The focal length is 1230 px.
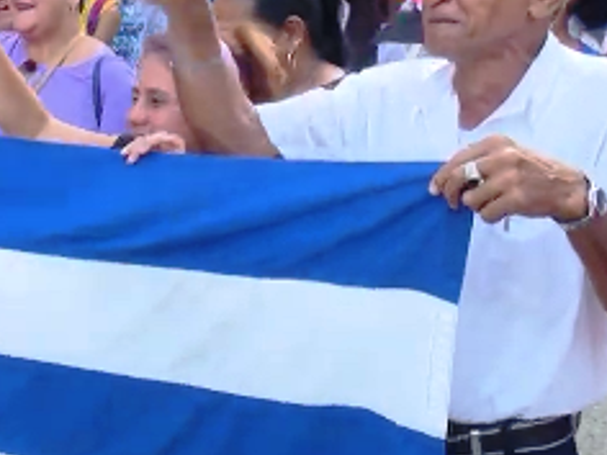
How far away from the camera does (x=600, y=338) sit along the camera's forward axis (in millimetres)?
2106

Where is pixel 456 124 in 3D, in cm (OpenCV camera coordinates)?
(25, -18, 213)

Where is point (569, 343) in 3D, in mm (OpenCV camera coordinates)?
(413, 181, 2024)

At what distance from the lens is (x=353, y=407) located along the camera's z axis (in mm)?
2044

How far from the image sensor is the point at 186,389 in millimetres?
2174

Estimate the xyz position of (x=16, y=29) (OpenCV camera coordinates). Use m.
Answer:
(-0.76, -0.53, 3.19)

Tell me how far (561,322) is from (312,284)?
393mm

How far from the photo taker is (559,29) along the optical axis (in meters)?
3.63

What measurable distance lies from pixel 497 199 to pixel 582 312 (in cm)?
39

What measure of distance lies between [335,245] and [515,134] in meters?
0.34

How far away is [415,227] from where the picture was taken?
6.35 feet

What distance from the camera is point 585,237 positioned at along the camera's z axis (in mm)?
1787

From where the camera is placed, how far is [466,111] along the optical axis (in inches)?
83.5

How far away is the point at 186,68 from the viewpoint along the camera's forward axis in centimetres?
219

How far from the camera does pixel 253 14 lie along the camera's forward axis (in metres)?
2.97
